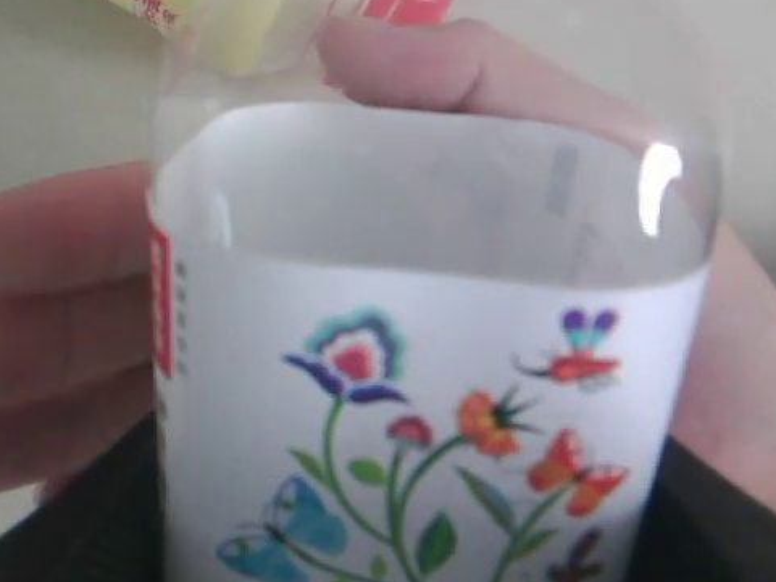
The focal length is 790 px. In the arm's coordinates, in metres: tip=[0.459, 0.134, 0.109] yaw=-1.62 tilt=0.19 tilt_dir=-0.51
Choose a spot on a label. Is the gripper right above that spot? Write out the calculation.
Label: at (429, 419)
Spot straight below the gripper: (340, 271)
Gap right in the image ≈ -0.001 m
Gap up in the image ≈ 0.026 m (measured in the arm's xy plane; from this camera angle, the point appears below the landing spot)
Image right, in the arm's axes = (cos(yaw), sin(yaw)) = (cos(-1.62), sin(-1.62)) = (-0.049, -0.999)
Image up, in the arm's axes = (-sin(yaw), cos(yaw)) = (0.999, -0.049)
Move = gap right · image right + gap up · image up = -0.001 · (-0.049, -0.999) + 0.026 · (0.999, -0.049) = (0.026, 0.000) m
Target = tip + move = (0.459, 0.134) + (0.026, 0.000) = (0.485, 0.134) m
Length of the move = √(0.026² + 0.000²) = 0.026 m
Lined up (within 0.02 m)? 0.026 ≥ 0.02, so no
